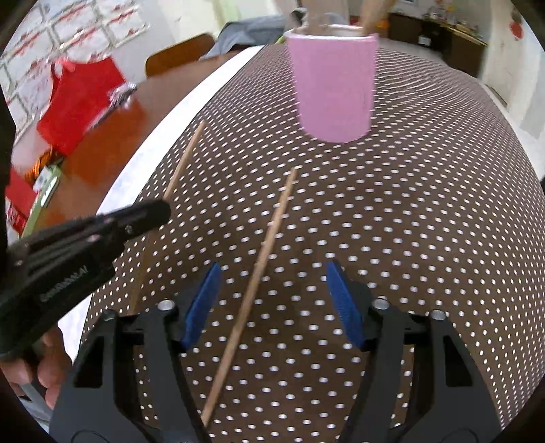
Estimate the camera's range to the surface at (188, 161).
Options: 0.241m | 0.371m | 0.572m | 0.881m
0.241m

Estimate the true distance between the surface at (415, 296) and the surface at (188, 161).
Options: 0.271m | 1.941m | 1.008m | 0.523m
0.271m

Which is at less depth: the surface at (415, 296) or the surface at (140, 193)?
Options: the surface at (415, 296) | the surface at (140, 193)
the surface at (415, 296)

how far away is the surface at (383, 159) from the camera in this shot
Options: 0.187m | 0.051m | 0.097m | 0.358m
0.187m

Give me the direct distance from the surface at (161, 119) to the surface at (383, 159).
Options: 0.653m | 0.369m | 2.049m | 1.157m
0.369m

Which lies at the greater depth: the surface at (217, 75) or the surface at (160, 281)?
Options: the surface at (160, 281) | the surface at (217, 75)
the surface at (217, 75)

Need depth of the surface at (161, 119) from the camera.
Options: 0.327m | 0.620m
0.327m

